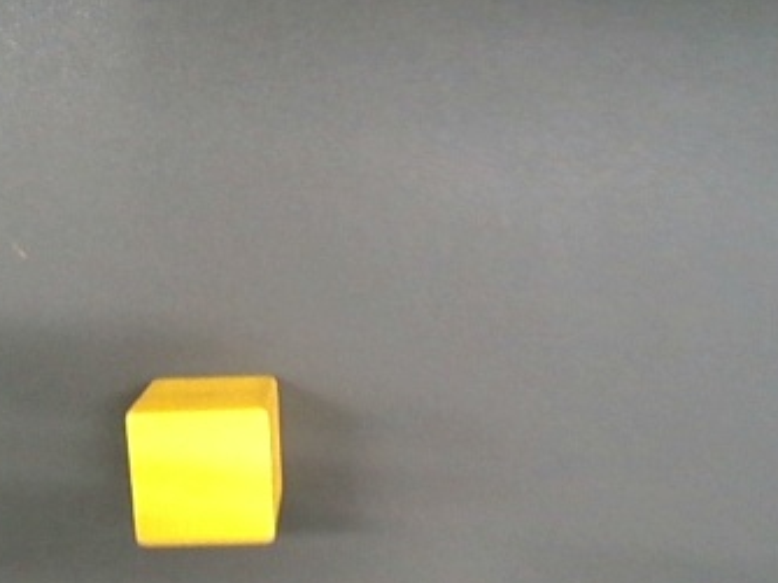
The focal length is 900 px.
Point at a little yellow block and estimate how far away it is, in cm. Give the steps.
Pixel: (199, 434)
Edges: (129, 463), (281, 459)
Span in the image = sqrt((281 - 129)^2 + (463 - 459)^2) = 152 px
Physical span ≈ 5.0 cm
Depth = focal length * physical span / span in the image = 900 * 5.0 / 152 = 29.6 cm
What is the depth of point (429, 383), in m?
0.350
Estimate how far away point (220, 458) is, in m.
0.294
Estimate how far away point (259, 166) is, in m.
0.336
